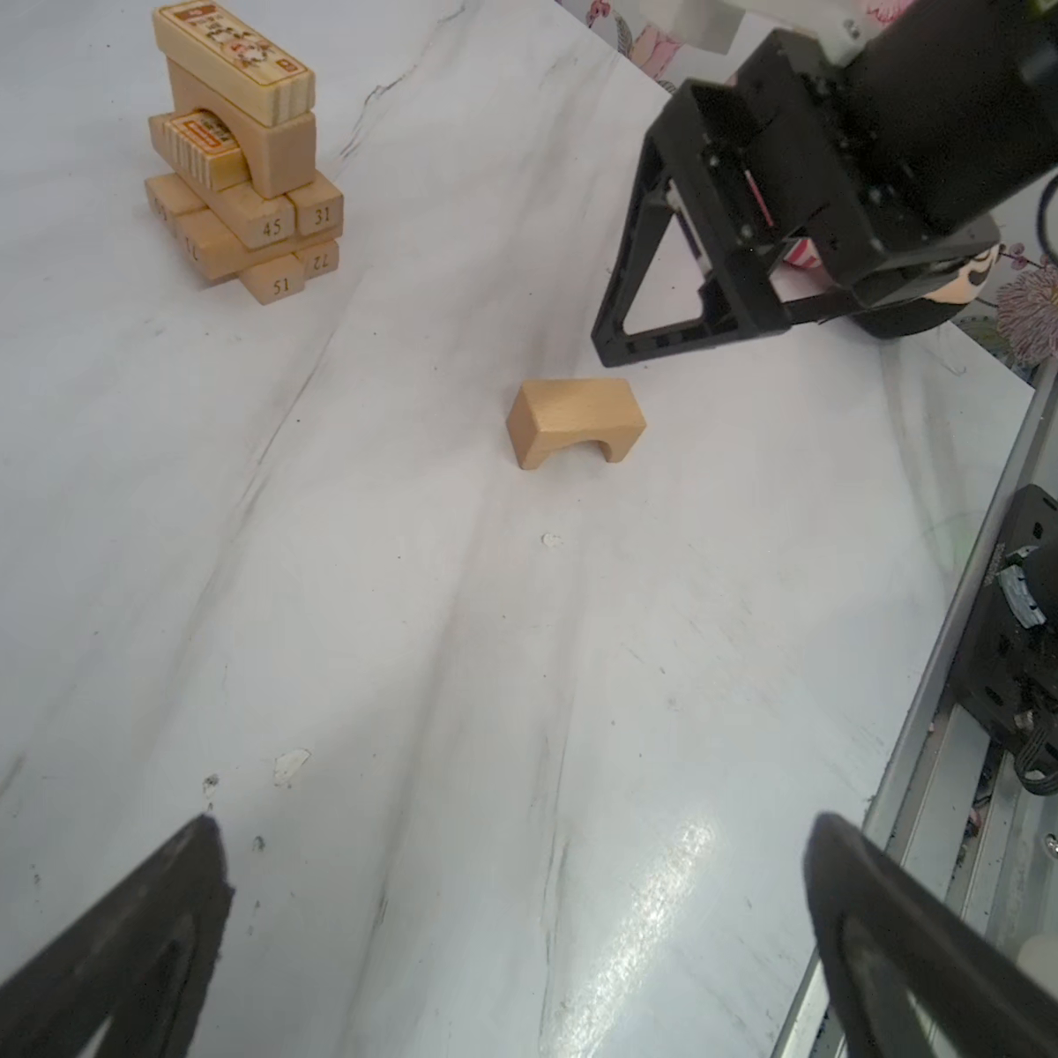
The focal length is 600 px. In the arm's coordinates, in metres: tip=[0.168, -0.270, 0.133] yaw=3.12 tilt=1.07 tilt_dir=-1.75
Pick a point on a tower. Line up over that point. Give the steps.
Tower: pixel (239, 155)
Spot straight below the gripper: (404, 898)
Error right in the image: about -0.107 m
Error up in the image: about 0.257 m
Image right, in the arm's axes = (cos(yaw), sin(yaw)) = (cos(3.12), sin(3.12)) = (-1.000, 0.022)
Image up, in the arm's axes = (-sin(yaw), cos(yaw)) = (-0.022, -1.000)
Move = error right * image right + error up * image up = -0.107 * (-1.000, 0.022) + 0.257 * (-0.022, -1.000) = (0.101, -0.259) m
Goal = tip + move = (0.168, -0.270) + (0.101, -0.259) = (0.269, -0.529) m
Distance to move = sqrt(0.101^2 + (-0.259)^2) = 0.278 m
Lined up before moving (within 0.02 m)? 0.278 >= 0.02, so no
